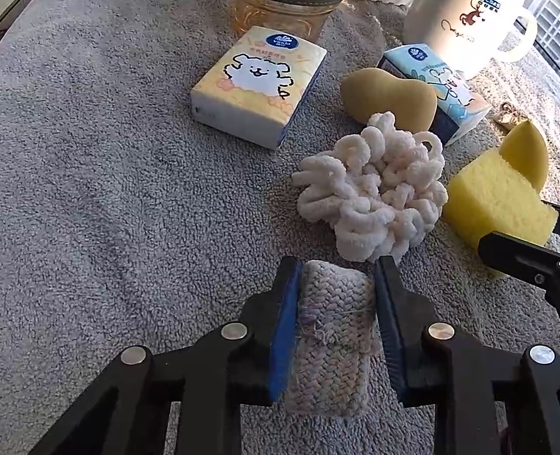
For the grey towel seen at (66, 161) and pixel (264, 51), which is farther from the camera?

pixel (264, 51)

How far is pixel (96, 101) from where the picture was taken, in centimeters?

17.0

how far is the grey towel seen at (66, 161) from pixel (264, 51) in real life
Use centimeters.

12.6

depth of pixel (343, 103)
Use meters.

0.189

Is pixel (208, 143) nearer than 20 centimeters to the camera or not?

yes

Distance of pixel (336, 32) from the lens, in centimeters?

24.3

